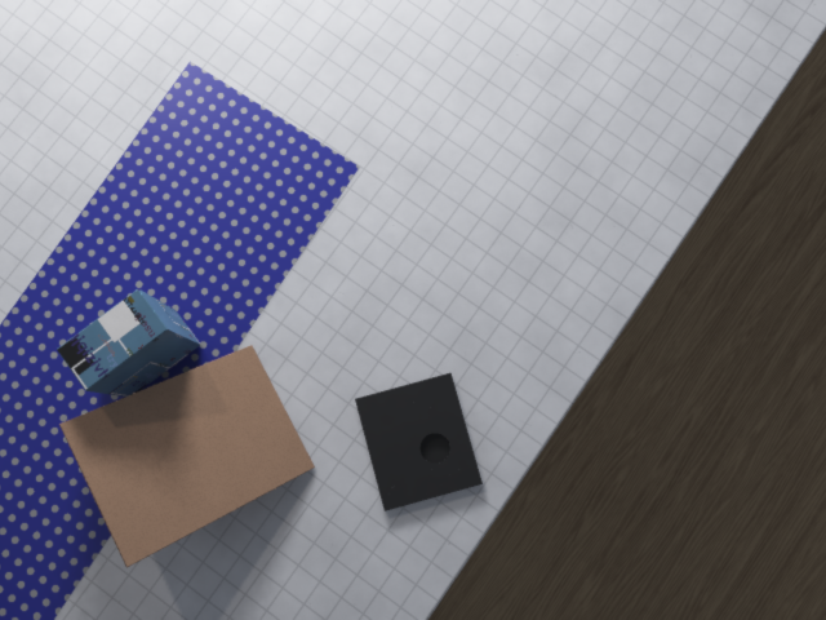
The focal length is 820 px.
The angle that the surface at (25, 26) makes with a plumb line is 90 degrees.
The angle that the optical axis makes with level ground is 81 degrees.
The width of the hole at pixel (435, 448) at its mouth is 0.03 m.
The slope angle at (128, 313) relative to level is 0 degrees.
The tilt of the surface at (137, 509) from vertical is 60 degrees.
